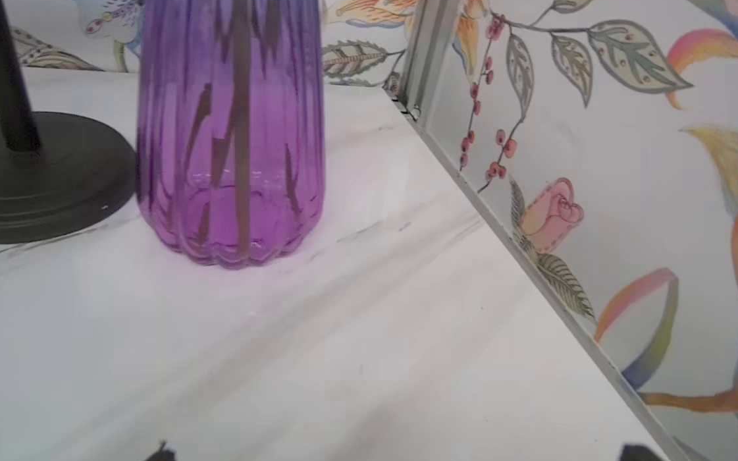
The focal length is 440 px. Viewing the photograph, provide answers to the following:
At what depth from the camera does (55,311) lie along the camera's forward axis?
21.8cm

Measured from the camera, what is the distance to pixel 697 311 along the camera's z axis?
0.271 m

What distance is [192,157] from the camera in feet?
0.723

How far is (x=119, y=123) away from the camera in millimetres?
350

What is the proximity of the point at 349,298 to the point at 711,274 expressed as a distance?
22.4cm

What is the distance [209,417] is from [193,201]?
0.098 meters

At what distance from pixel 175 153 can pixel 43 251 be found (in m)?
0.091

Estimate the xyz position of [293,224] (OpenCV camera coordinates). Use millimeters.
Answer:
(-41, -3, 246)

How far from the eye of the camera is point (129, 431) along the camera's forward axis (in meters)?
0.183

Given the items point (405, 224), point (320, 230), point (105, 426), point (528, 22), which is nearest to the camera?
point (105, 426)

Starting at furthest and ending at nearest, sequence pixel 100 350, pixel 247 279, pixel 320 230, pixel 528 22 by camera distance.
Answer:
pixel 528 22, pixel 320 230, pixel 247 279, pixel 100 350

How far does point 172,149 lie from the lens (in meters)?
0.222

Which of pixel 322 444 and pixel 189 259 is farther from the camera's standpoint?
pixel 189 259

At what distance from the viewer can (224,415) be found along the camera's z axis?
195mm

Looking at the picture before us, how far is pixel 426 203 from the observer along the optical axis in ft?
1.157

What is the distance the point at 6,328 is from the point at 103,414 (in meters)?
0.064

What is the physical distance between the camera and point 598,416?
0.760 feet

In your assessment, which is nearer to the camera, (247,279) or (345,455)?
(345,455)

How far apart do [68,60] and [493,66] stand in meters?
0.396

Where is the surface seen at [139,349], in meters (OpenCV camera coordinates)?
(-0.105, 0.051, 0.211)

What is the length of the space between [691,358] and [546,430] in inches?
5.22

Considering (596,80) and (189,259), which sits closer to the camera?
(189,259)

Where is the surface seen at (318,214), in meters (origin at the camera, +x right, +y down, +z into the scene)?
(-0.029, -0.009, 0.261)
